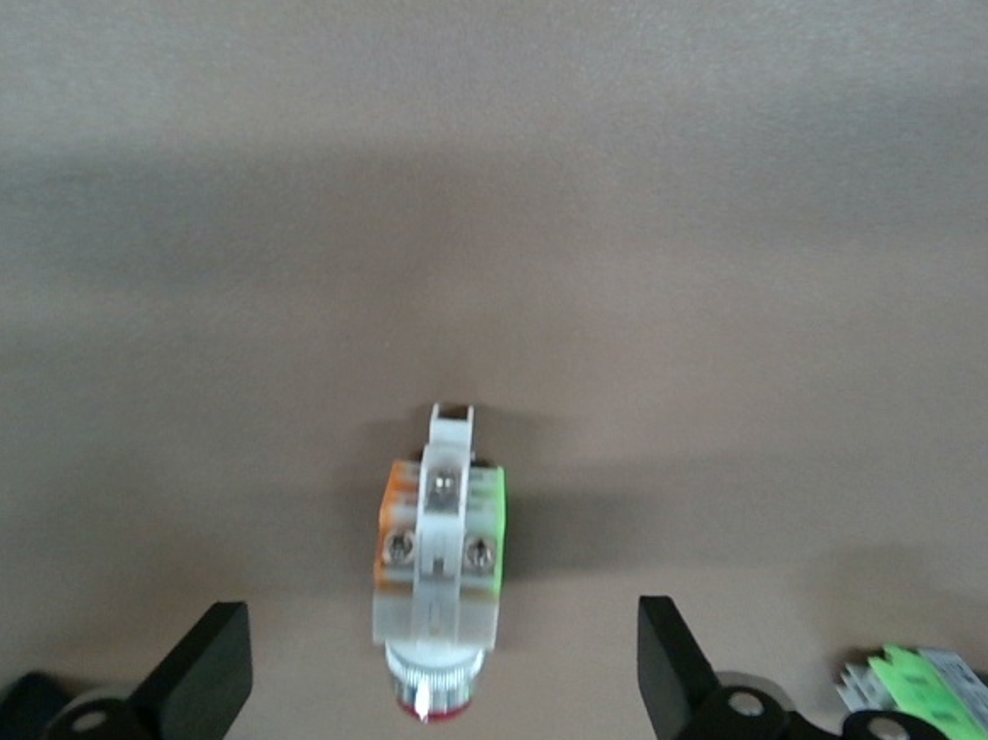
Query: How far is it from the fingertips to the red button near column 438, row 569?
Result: 2.2 cm from the fingertips.
